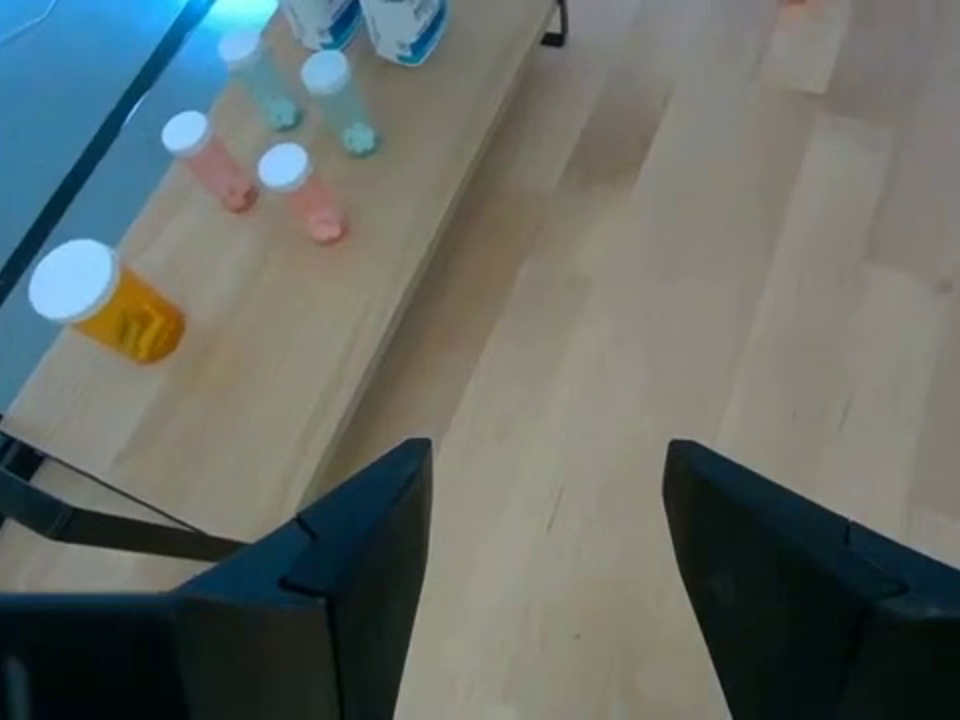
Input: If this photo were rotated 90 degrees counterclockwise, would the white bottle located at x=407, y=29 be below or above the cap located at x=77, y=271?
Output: above
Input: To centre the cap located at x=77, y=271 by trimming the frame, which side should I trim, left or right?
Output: right
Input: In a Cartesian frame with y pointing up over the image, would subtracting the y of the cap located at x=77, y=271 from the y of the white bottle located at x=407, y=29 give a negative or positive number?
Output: positive
